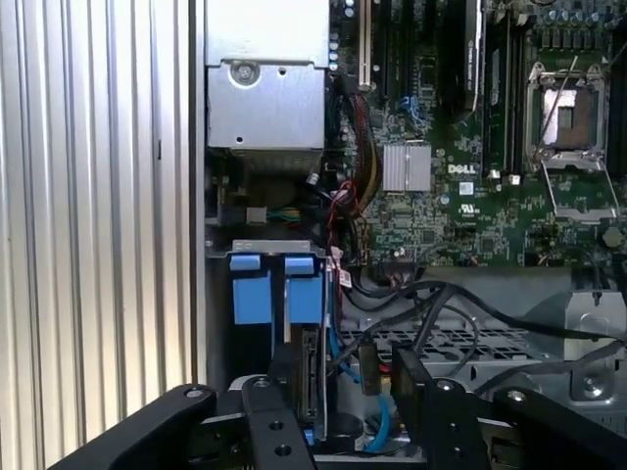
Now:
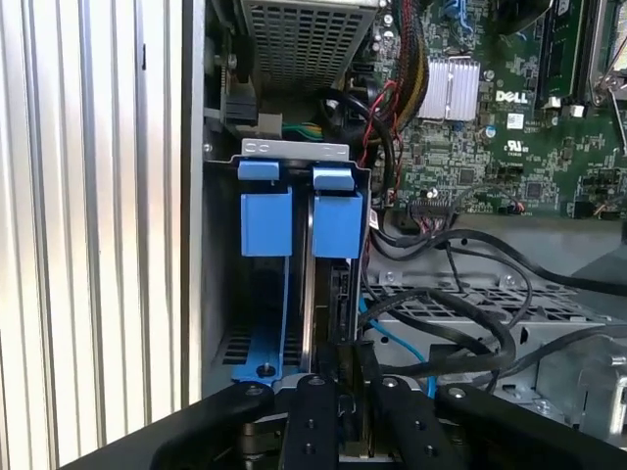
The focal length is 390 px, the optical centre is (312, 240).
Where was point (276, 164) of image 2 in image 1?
[258, 257]
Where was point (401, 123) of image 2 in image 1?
[363, 203]
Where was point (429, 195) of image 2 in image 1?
[396, 254]
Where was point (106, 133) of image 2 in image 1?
[129, 213]
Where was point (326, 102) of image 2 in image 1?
[303, 187]
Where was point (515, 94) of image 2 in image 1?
[464, 166]
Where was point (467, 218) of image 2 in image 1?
[432, 270]
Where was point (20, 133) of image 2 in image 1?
[61, 217]
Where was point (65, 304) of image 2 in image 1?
[95, 355]
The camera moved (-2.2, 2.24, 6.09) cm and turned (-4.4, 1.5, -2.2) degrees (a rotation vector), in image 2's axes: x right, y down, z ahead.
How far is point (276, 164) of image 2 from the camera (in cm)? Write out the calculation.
Same point in image 1: (258, 257)
Lens distortion: small
Corrected for the turn = (258, 257) rotated by (4.4, -1.5, 2.2) degrees = (248, 225)
Disparity in y = 225 - 164 = 61 px
Pixels from centre = 225 - 240 = -15 px
Depth = (focal length * move down - pixels from centre * move ahead) / disparity = (390 * 2.24 - (-15) * 6.09) / 61 = (873.6 - (-91.35)) / 61 = 964.95 / 61 = 15.8 cm
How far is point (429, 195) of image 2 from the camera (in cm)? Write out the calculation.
Same point in image 1: (396, 254)
Lens distortion: small
Corrected for the turn = (396, 254) rotated by (4.4, -1.5, 2.2) degrees = (385, 227)
Disparity in x = 385 - 429 = -44 px
Pixels from centre = 385 - 312 = 73 px
Depth = (focal length * move right - pixels from centre * move ahead) / disparity = (390 * (-2.2) - 73 * 6.09) / (-44) = (-858 - 444.57) / (-44) = -1302.57 / (-44) = 29.6 cm
